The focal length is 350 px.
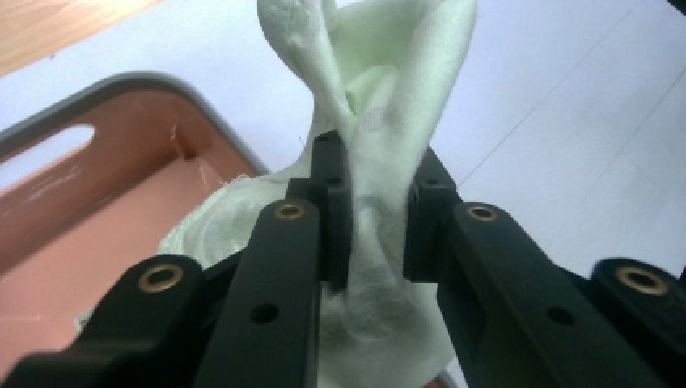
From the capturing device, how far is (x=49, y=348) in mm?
215

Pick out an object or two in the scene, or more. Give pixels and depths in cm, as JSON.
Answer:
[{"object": "cloth", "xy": [381, 122], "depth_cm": 9.1}, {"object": "tray", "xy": [97, 201], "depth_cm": 24.7}]

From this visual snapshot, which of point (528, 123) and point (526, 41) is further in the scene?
point (526, 41)

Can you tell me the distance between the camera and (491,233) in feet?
0.242

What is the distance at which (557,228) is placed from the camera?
1.021 feet

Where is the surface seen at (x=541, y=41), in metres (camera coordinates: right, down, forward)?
(0.216, -0.168, 0.381)

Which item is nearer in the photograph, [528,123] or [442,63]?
[442,63]

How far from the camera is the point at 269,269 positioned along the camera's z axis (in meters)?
0.064

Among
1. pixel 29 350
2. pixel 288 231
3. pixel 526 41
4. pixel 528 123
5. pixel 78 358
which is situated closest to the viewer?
pixel 78 358

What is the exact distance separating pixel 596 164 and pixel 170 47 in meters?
0.409

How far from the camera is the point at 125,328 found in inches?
2.05

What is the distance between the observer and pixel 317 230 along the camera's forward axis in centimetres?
7.4

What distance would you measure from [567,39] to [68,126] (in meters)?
0.465

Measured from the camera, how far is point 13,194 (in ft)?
0.646

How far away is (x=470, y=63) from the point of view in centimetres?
35.1

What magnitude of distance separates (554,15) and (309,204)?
451 millimetres

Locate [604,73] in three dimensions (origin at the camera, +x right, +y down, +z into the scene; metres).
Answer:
(0.288, -0.133, 0.384)

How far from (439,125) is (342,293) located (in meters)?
0.261
